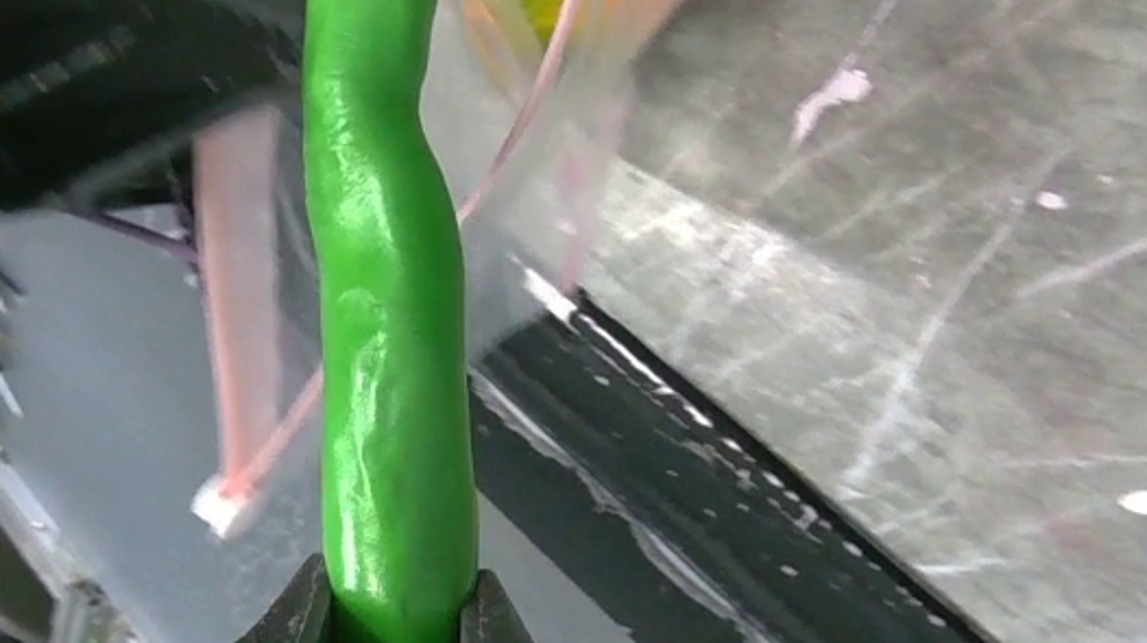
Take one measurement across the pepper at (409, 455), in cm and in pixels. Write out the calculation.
True span ≈ 1.9 cm
Edges: (323, 460), (469, 453)
Span in pixels = √((469 - 323)² + (460 - 453)²) = 146 px
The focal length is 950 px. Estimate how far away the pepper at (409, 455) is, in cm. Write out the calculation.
Depth = focal length × true span / span in pixels = 950 × 1.9 / 146 = 12.4 cm
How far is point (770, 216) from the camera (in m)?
0.37
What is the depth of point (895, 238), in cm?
34.5
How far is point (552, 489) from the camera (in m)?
0.47
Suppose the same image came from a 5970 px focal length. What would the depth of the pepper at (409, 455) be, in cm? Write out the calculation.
Depth = focal length × true span / span in pixels = 5970 × 1.9 / 146 = 77.7 cm
